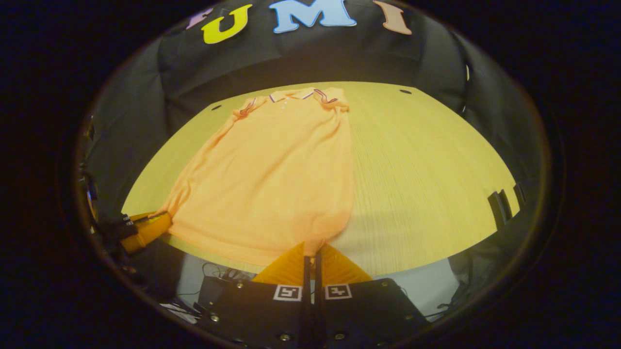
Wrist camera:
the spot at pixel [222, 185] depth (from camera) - 22 cm
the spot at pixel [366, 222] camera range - 16 cm
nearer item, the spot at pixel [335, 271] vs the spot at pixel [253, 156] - the spot at pixel [335, 271]
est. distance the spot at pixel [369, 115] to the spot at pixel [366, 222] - 28 cm
